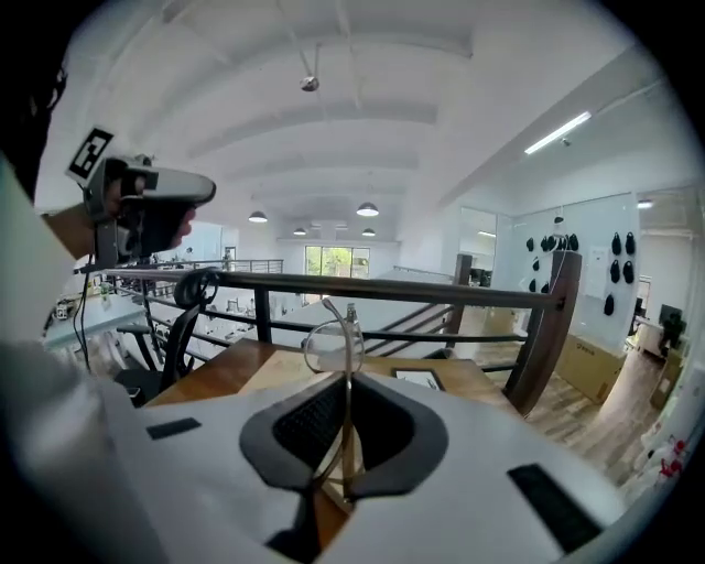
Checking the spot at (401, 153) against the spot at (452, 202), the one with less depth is the spot at (452, 202).
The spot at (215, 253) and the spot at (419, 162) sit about 23.2ft from each other.
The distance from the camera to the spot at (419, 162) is 10.2ft.
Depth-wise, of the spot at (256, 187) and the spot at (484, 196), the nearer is the spot at (484, 196).
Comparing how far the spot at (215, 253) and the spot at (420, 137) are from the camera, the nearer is the spot at (420, 137).
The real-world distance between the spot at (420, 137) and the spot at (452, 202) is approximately 5.2ft.
